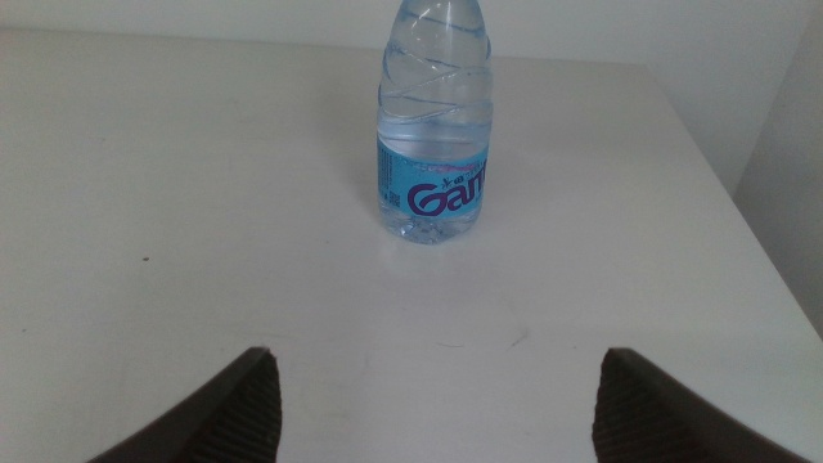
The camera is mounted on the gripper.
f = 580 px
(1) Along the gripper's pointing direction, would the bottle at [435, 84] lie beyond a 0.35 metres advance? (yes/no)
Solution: no
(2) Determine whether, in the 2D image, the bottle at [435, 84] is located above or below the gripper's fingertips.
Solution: above
